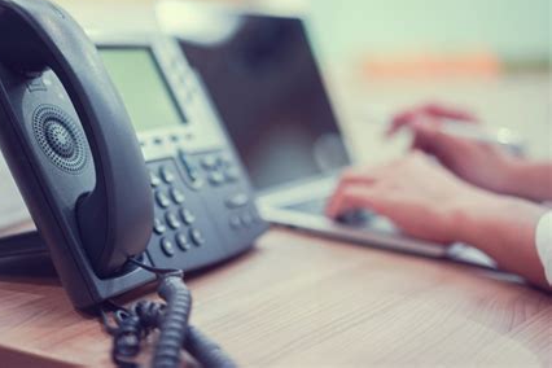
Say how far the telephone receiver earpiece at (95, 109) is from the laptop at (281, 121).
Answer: 46.9 centimeters
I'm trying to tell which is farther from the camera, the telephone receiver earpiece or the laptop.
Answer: the laptop
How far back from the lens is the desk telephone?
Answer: 70.6 centimeters
